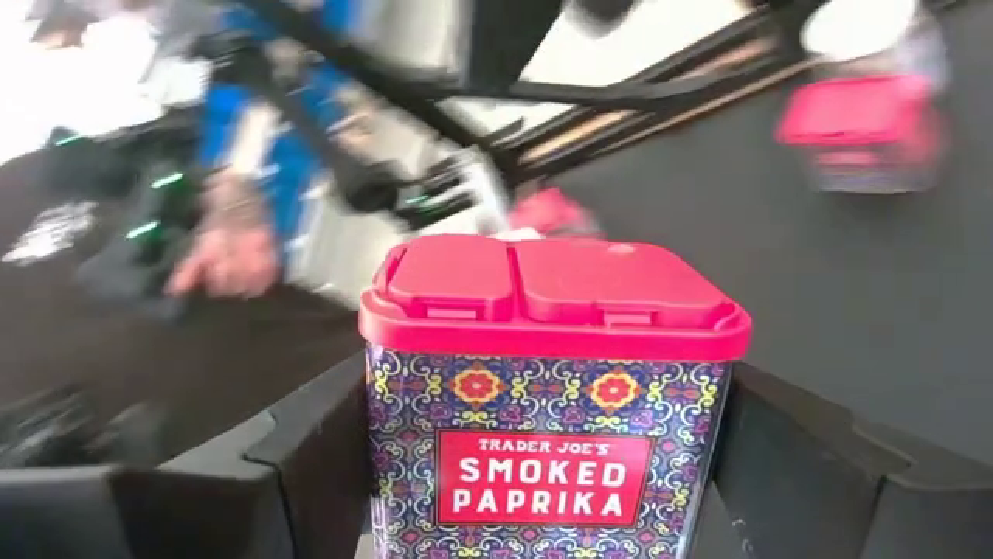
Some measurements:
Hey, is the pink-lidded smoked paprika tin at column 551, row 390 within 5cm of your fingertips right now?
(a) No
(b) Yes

b

